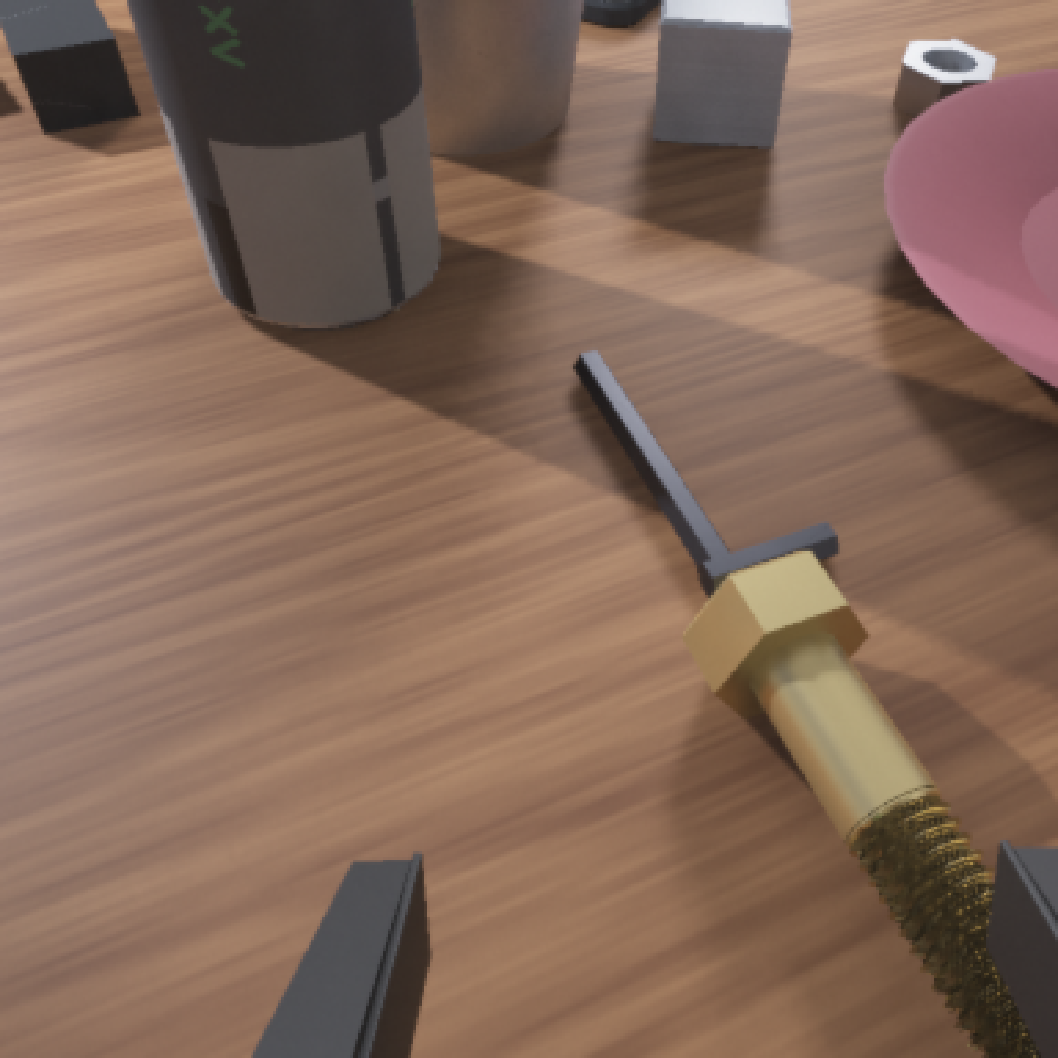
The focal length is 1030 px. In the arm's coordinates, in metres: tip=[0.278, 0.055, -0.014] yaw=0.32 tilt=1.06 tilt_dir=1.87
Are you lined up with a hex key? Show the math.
Hex key: at (673, 491)
Going straight down, the gripper lands at: (673, 1038)
Gap right in the image: about 0.005 m
Gap up in the image: about 0.095 m
Image right, in the arm's axes = (cos(yaw), sin(yaw)) = (cos(0.32), sin(0.32)) = (0.949, 0.315)
Image up, in the arm's axes = (-sin(yaw), cos(yaw)) = (-0.315, 0.949)
Move = gap right * image right + gap up * image up = 0.005 * (0.949, 0.315) + 0.095 * (-0.315, 0.949) = (-0.025, 0.092) m
New position = tip + move = (0.278, 0.055) + (-0.025, 0.092) = (0.253, 0.147) m
Distance to move = sqrt((-0.025)^2 + 0.092^2) = 0.095 m
Lined up (within 0.02 m)? 0.095 >= 0.02, so no
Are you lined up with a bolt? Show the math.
Bolt: at (861, 775)
Going straight down, the gripper lands at: (673, 1038)
Gap right in the image: about 0.027 m
Gap up in the image: about 0.029 m
Image right, in the arm's axes = (cos(yaw), sin(yaw)) = (cos(0.32), sin(0.32)) = (0.949, 0.315)
Image up, in the arm's axes = (-sin(yaw), cos(yaw)) = (-0.315, 0.949)
Move = gap right * image right + gap up * image up = 0.027 * (0.949, 0.315) + 0.029 * (-0.315, 0.949) = (0.016, 0.036) m
New position = tip + move = (0.278, 0.055) + (0.016, 0.036) = (0.294, 0.091) m
Distance to move = sqrt(0.016^2 + 0.036^2) = 0.039 m
Lined up (within 0.02 m)? 0.039 >= 0.02, so no
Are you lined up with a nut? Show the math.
Nut: at (935, 84)
Going straight down, the gripper lands at: (673, 1038)
Gap right in the image: about 0.090 m
Gap up in the image: about 0.255 m
Image right, in the arm's axes = (cos(yaw), sin(yaw)) = (cos(0.32), sin(0.32)) = (0.949, 0.315)
Image up, in the arm's axes = (-sin(yaw), cos(yaw)) = (-0.315, 0.949)
Move = gap right * image right + gap up * image up = 0.090 * (0.949, 0.315) + 0.255 * (-0.315, 0.949) = (0.005, 0.270) m
New position = tip + move = (0.278, 0.055) + (0.005, 0.270) = (0.283, 0.325) m
Distance to move = sqrt(0.005^2 + 0.270^2) = 0.270 m
Lined up (within 0.02 m)? 0.270 >= 0.02, so no
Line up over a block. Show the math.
Block: at (720, 73)
Going straight down, the gripper lands at: (673, 1038)
Gap right in the image: about 0.024 m
Gap up in the image: about 0.237 m
Image right, in the arm's axes = (cos(yaw), sin(yaw)) = (cos(0.32), sin(0.32)) = (0.949, 0.315)
Image up, in the arm's axes = (-sin(yaw), cos(yaw)) = (-0.315, 0.949)
Move = gap right * image right + gap up * image up = 0.024 * (0.949, 0.315) + 0.237 * (-0.315, 0.949) = (-0.052, 0.232) m
New position = tip + move = (0.278, 0.055) + (-0.052, 0.232) = (0.226, 0.287) m
Distance to move = sqrt((-0.052)^2 + 0.232^2) = 0.238 m
Already lined up (within 0.02 m)? 0.238 >= 0.02, so no
